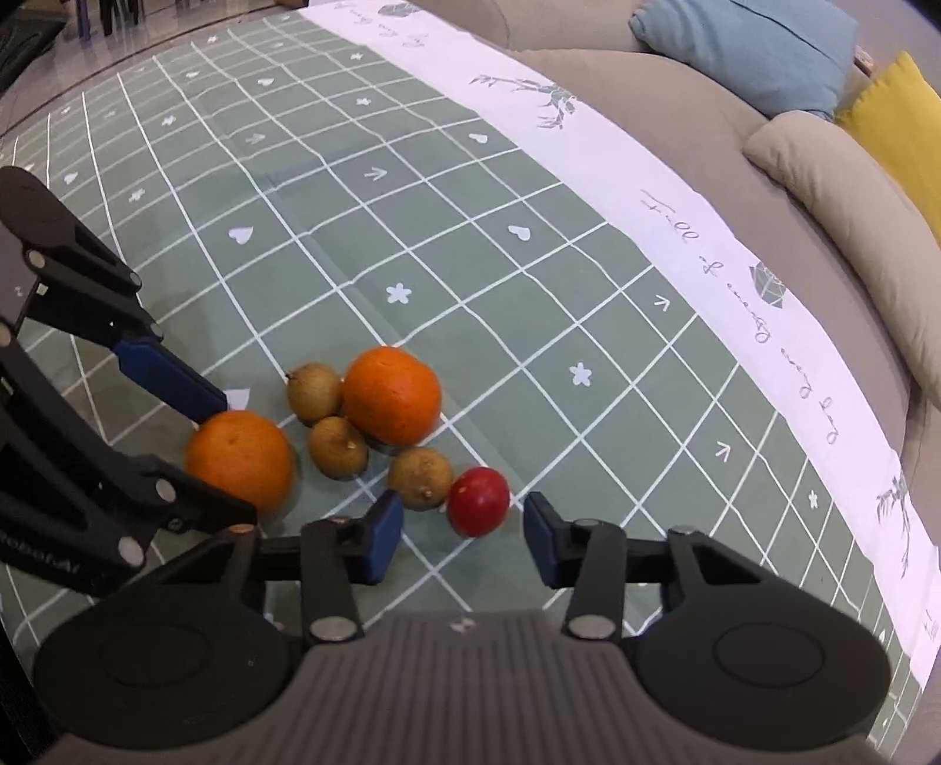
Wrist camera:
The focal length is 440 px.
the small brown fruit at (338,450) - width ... 2.8 centimeters
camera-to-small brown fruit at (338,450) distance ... 17.4 centimeters
